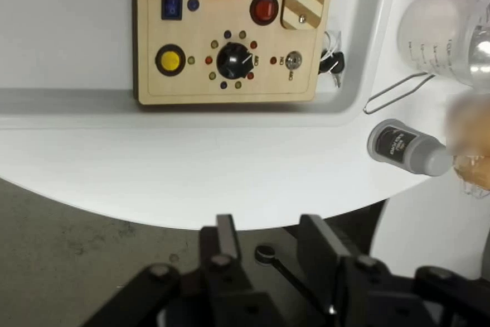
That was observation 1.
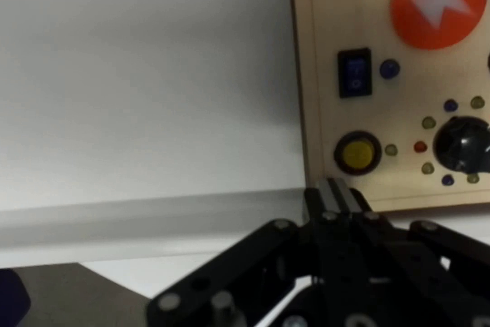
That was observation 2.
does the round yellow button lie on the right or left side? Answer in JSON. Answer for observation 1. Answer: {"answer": "left"}
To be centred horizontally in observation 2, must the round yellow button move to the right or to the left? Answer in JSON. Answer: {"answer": "left"}
